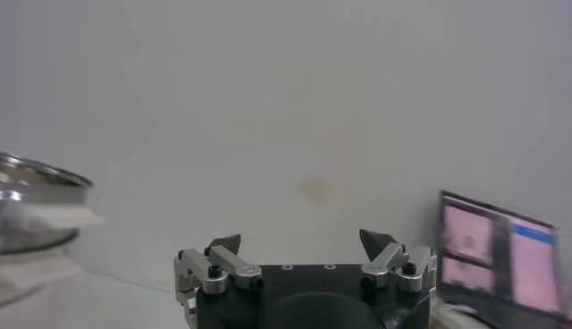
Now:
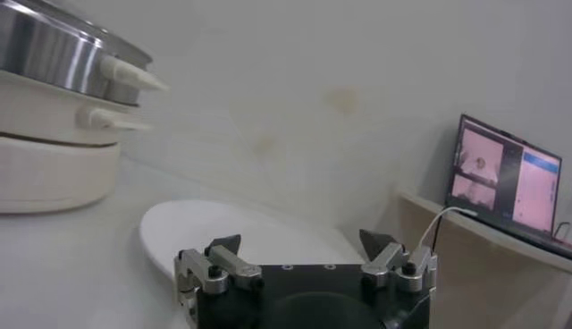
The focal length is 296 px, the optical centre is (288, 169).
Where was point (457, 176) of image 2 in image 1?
[445, 259]
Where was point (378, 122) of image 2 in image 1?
[355, 205]
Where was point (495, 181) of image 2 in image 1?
[489, 260]
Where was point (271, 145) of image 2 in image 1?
[243, 240]
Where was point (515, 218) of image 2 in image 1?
[518, 300]
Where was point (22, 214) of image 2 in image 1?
out of view
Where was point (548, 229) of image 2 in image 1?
[557, 310]
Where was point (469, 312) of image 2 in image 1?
out of view
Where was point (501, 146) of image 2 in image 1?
[487, 219]
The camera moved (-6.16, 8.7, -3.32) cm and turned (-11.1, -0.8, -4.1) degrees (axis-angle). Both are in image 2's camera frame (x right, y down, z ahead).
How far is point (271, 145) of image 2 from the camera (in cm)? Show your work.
Same point in image 1: (243, 240)
Lens distortion: small
Without the rotation = (243, 240) rotated by (11.1, 0.8, 4.1) degrees = (246, 178)
Shift in y = 178 - 145 = 33 px
Pixels from centre = 178 - 169 = 9 px
Depth = (focal length · move down - pixels from centre · move ahead) / shift = (296 · 8.7 - 9 · (-3.32)) / 33 = (2575.2 - (-29.88)) / 33 = 2605.08 / 33 = 78.9 cm
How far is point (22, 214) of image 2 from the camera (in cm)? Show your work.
Same point in image 1: out of view, so can't triangulate
Depth by eye ≈ 33.1 cm
